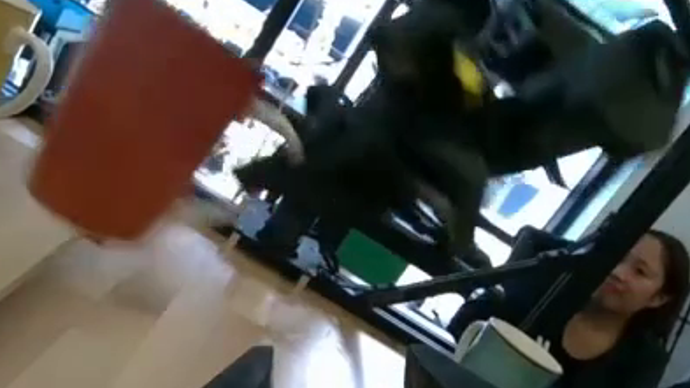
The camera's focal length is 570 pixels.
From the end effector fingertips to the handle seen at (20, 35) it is 41.6 centimetres.
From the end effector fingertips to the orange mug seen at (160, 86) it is 21.5 centimetres.
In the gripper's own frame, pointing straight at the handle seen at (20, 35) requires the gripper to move up.
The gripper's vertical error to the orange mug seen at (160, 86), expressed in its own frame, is 4.4 centimetres up.
